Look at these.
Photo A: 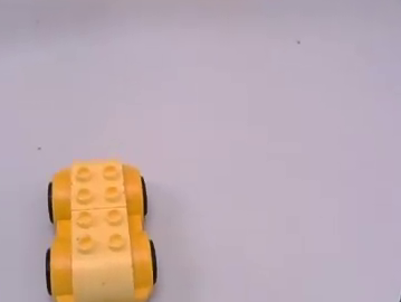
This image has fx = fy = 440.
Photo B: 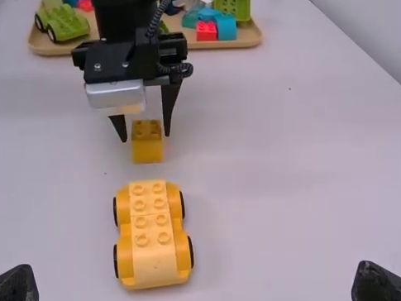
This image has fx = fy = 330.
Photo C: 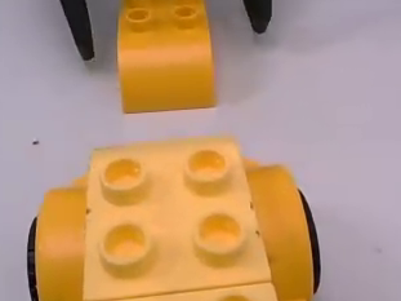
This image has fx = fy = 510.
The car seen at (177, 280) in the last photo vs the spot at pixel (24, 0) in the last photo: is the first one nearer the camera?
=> yes
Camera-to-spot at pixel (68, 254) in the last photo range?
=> That's 0.097 m.
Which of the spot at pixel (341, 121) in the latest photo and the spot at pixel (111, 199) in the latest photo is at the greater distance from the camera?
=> My answer is the spot at pixel (341, 121) in the latest photo.
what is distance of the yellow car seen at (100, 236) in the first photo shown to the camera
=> 0.236 m or so.
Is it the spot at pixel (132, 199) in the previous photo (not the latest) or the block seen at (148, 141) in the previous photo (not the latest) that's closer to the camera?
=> The spot at pixel (132, 199) in the previous photo (not the latest) is closest.
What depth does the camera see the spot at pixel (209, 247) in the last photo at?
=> 0.086 m.
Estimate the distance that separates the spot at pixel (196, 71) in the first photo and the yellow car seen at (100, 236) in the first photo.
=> Best guess: 0.213 m.
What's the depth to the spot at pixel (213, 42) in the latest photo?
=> Somewhere near 0.207 m.
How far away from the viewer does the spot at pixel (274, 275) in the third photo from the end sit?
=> About 0.280 m.
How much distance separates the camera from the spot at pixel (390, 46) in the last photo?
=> The depth is 0.201 m.
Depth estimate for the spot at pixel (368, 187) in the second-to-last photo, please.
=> Somewhere near 0.344 m.
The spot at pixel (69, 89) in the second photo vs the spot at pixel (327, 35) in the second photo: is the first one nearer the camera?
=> yes
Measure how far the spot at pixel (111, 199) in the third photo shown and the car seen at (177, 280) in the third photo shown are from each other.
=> roughly 0.021 m
